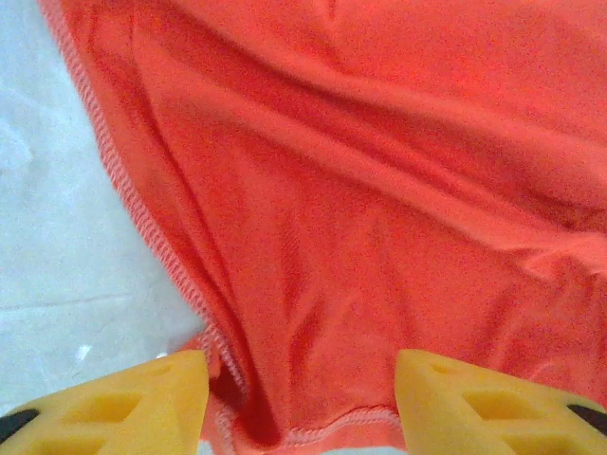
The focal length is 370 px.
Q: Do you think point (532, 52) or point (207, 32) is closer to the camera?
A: Point (207, 32)
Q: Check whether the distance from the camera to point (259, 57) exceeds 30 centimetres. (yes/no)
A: No
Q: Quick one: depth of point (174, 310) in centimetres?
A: 14 centimetres
